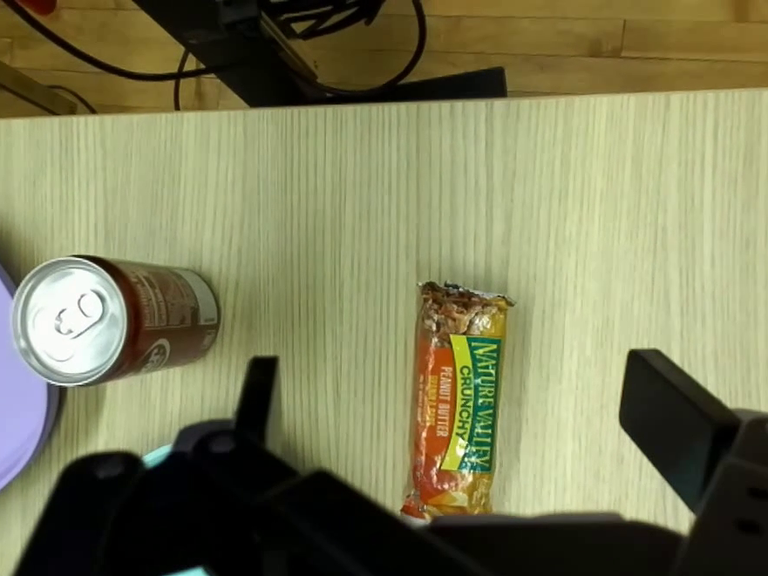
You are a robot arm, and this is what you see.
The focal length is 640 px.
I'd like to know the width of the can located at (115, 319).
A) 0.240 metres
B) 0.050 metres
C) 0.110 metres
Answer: B
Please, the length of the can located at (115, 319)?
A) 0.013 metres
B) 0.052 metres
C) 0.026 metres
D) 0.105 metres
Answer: D
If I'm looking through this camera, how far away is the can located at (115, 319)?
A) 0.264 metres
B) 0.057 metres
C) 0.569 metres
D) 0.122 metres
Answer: A
